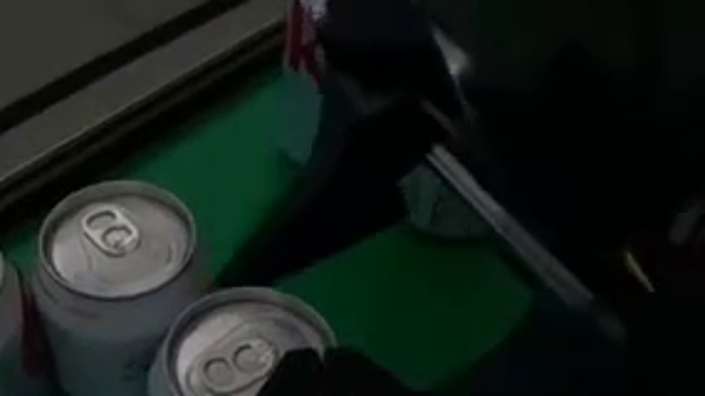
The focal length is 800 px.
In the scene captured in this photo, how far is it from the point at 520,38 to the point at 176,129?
34.3cm

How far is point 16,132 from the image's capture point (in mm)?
1813

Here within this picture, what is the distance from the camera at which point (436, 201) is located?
1.432ft

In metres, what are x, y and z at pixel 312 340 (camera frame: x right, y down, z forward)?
(-0.013, 0.045, 0.251)

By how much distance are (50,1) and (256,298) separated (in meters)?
2.219

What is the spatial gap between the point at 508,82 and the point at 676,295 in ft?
0.214

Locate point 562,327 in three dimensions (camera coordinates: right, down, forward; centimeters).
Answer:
(5.2, 3.3, 20.8)

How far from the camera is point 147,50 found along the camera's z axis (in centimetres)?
210.0

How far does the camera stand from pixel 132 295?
25.5 centimetres

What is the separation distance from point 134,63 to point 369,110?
1917 millimetres

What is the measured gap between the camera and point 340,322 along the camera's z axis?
1.341 feet

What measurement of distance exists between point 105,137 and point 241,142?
0.084 metres

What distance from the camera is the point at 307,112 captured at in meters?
0.451

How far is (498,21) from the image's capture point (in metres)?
0.196

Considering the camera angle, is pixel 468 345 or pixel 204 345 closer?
pixel 204 345

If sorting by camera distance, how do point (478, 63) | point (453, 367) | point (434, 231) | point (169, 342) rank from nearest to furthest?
point (478, 63) < point (169, 342) < point (453, 367) < point (434, 231)

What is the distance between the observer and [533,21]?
191mm

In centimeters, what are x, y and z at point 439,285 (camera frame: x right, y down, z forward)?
(4.4, 4.7, 43.4)

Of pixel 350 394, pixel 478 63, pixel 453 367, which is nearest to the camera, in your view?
pixel 350 394

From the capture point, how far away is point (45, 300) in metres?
0.260

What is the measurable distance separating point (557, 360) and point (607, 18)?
0.082 metres

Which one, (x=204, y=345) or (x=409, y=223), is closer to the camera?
(x=204, y=345)

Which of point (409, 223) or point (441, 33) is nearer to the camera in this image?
point (441, 33)
